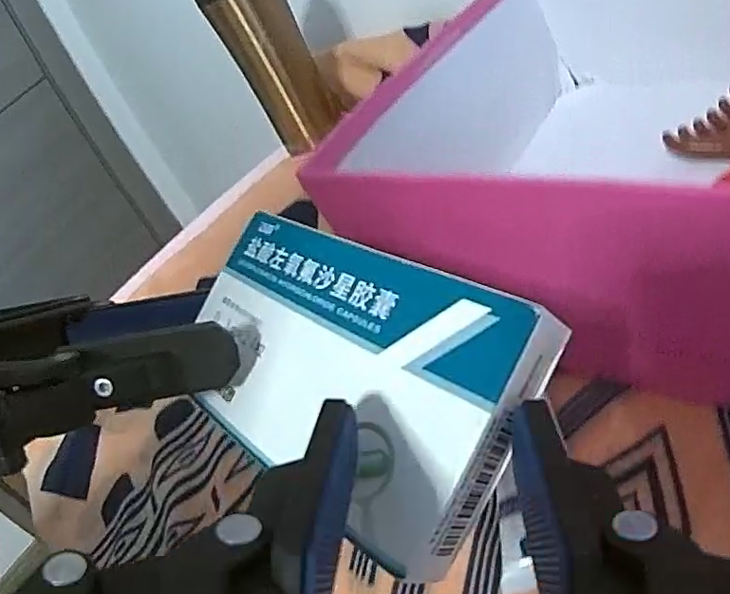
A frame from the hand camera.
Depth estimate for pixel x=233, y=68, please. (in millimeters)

877 millimeters

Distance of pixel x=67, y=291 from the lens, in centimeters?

137.7 centimeters

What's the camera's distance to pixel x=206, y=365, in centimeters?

16.0 centimeters

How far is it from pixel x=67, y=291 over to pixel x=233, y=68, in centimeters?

82.6 centimeters

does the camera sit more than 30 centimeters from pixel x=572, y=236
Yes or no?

No

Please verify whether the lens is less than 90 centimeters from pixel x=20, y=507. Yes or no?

No

